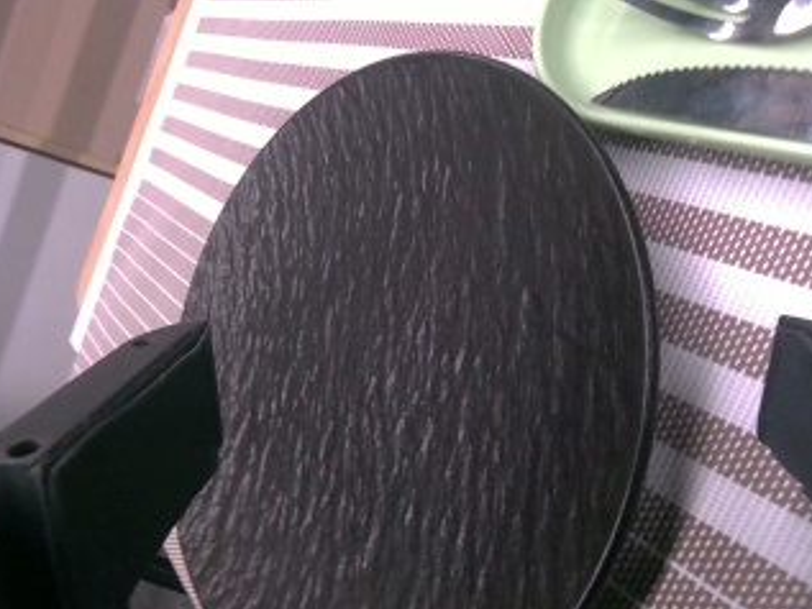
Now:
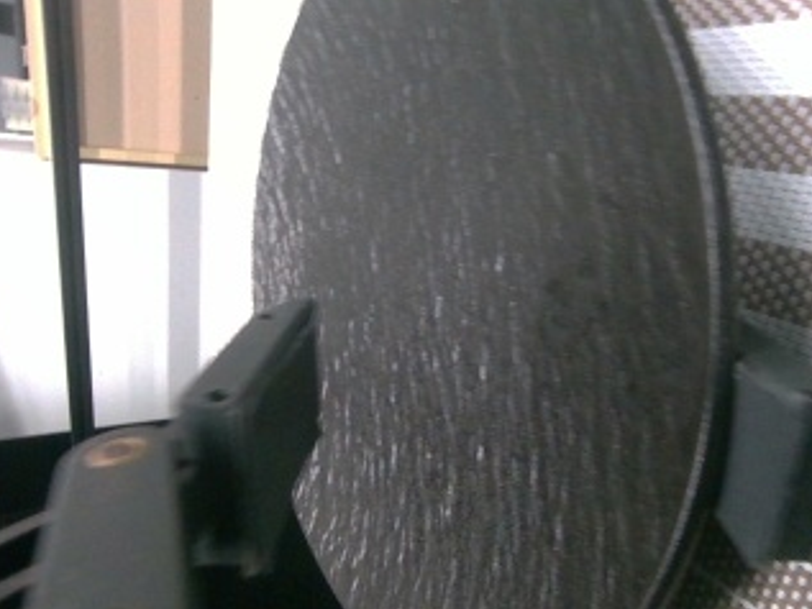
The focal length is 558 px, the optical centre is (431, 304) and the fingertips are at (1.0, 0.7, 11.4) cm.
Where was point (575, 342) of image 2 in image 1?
[519, 432]
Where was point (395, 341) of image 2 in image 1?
[336, 403]
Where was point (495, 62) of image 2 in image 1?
[491, 210]
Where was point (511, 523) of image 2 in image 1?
[432, 574]
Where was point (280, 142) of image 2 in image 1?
[253, 197]
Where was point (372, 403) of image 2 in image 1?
[296, 454]
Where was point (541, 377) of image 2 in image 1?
[482, 456]
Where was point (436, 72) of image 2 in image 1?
[433, 196]
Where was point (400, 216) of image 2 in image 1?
[366, 296]
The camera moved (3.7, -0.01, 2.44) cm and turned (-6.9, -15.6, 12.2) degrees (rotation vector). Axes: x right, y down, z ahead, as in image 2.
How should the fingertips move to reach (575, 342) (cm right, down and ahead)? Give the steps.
Same point in image 1: (519, 432)
Lens distortion: small
Without the rotation = (519, 432) rotated by (6.9, 15.6, -12.2) degrees = (702, 331)
Shift in x = 702 - 575 = 127 px
Pixels from centre = 702 - 431 = 271 px
Depth = (focal length * move right - pixels from centre * move ahead) / shift = (558 * 3.7 - 271 * 2.44) / 127 = (2064.6 - 661.24) / 127 = 1403.36 / 127 = 11.1 cm
Right of the camera = (x - centre x) * depth / focal length = (575 - 431) * 11.1 / 558 = 2.9 cm
Down from the camera = (y - centre y) * depth / focal length = (342 - 304) * 11.1 / 558 = 0.8 cm
Offset = (right, down, depth) - fingertips = (2.9, 0.8, 11.1) - (1.0, 0.7, 11.4) = (1.9, 0.1, -0.3) cm
Would closing now pinch that exact spot? yes
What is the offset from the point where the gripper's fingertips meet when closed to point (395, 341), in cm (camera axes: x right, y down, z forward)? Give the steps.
Same point in image 1: (336, 403)
Lens distortion: small
Without the rotation = (336, 403) rotated by (6.9, 15.6, -12.2) degrees = (504, 336)
Shift in x = 504 - 395 = 109 px
Pixels from centre = 504 - 431 = 73 px
Depth = (focal length * move right - pixels from centre * move ahead) / shift = (558 * 3.7 - 73 * 2.44) / 109 = (2064.6 - 178.12) / 109 = 1886.48 / 109 = 17.3 cm
Right of the camera = (x - centre x) * depth / focal length = (395 - 431) * 17.3 / 558 = -1.1 cm
Down from the camera = (y - centre y) * depth / focal length = (341 - 304) * 17.3 / 558 = 1.1 cm
Offset = (right, down, depth) - fingertips = (-1.1, 1.1, 17.3) - (1.0, 0.7, 11.4) = (-2.1, 0.4, 5.9) cm
Would closing now pinch that exact spot? no
